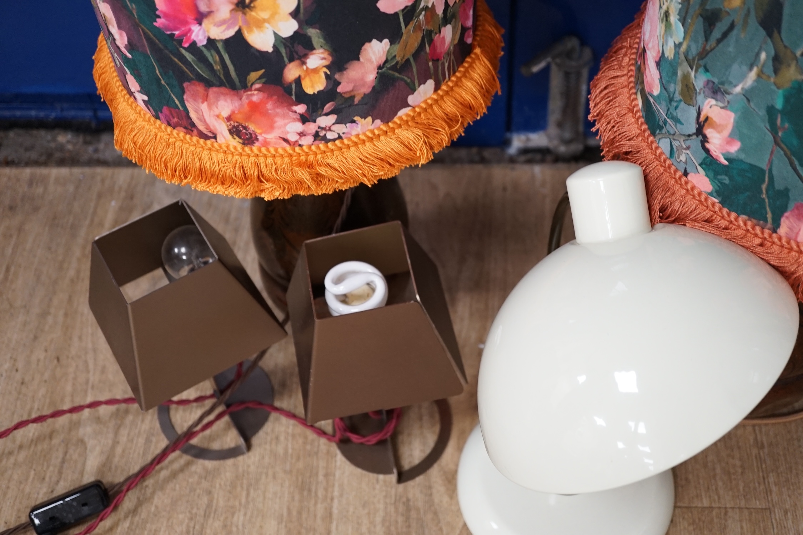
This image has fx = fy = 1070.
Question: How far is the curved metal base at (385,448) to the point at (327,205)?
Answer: 26.5cm

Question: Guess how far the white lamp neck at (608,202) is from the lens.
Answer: 81.9cm

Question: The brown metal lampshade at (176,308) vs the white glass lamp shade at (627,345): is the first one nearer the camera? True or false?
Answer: false

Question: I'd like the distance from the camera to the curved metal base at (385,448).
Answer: 113.1cm

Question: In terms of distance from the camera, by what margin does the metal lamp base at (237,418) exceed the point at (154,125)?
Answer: 24.0cm

